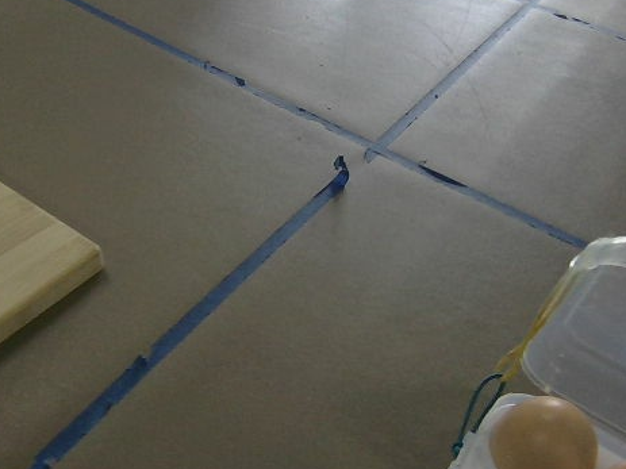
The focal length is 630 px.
Please give distance of pixel [157, 64] from pixel [500, 321]. [centimetres]
Approx. 33.3 cm
How distant is pixel [506, 111] from pixel [388, 252] in centimetres?
Approx. 19.2 cm
Pixel [415, 454] is how far from the camera in centimetres?
Approx. 32.9 cm
What distance is pixel [388, 252] from the camera at in centimetres?
Approx. 41.4 cm
Can you tell me which is farther away, pixel [500, 321] or pixel [183, 35]?
Pixel [183, 35]
From the camera's point of view, is pixel [157, 64] more than 40 cm away? Yes or no?
Yes
